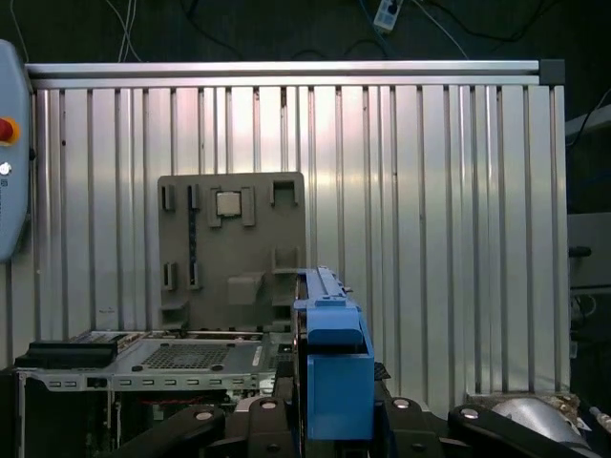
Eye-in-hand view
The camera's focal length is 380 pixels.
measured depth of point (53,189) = 21.2 inches
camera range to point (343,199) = 21.7 inches
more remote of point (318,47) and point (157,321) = point (318,47)
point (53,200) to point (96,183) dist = 2.6 inches
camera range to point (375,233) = 21.7 inches
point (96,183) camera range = 21.3 inches
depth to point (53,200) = 21.2 inches
